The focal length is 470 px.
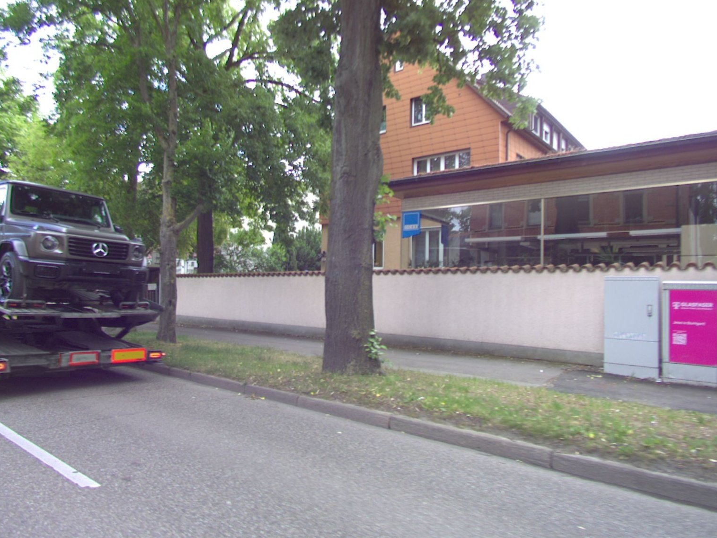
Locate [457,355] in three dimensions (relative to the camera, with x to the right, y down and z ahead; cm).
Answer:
(202, 175, 995)

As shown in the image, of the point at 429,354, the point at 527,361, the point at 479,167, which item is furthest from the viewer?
the point at 479,167

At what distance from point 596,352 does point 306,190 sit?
11.7 m

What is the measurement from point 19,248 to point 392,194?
5462mm

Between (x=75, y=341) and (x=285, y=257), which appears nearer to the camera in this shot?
(x=75, y=341)

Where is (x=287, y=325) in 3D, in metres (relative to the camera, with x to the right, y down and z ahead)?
(-2.05, 1.55, 13.31)

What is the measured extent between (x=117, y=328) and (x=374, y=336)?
4.95 metres

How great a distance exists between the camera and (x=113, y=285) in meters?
6.21

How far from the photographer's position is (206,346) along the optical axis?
10.5 metres

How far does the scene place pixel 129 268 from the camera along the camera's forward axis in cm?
618

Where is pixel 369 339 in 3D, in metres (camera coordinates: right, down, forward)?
(0.16, 1.00, 6.95)

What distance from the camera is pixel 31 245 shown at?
610 centimetres

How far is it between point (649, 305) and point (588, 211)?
7977mm

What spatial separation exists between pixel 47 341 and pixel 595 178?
1168cm

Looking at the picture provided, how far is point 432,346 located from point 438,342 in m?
0.18

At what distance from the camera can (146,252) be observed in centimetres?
654

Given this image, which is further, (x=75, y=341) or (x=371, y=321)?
(x=75, y=341)

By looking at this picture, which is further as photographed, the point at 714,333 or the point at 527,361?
the point at 527,361

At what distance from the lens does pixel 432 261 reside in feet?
47.1

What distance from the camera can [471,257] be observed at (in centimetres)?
1592

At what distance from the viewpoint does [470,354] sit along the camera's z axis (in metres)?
10.0

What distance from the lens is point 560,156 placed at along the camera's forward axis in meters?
10.6

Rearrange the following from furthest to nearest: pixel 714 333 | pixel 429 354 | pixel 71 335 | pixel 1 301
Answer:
pixel 429 354 > pixel 71 335 > pixel 714 333 > pixel 1 301
